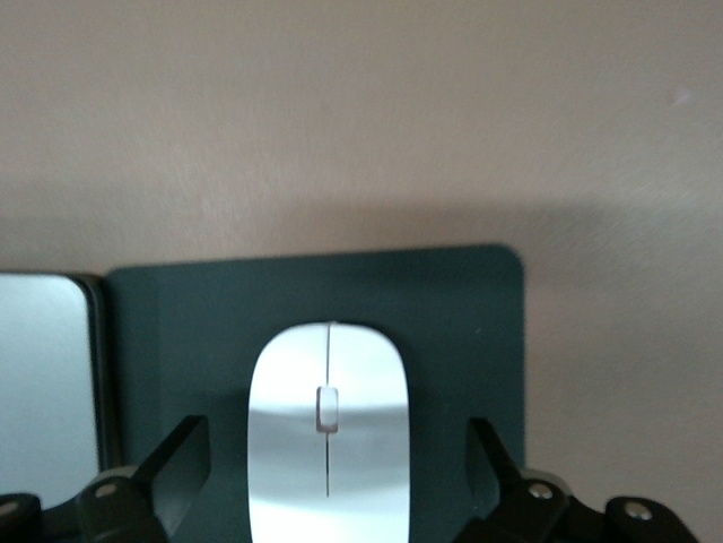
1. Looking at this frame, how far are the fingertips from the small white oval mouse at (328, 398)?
I'd put it at 21 mm.
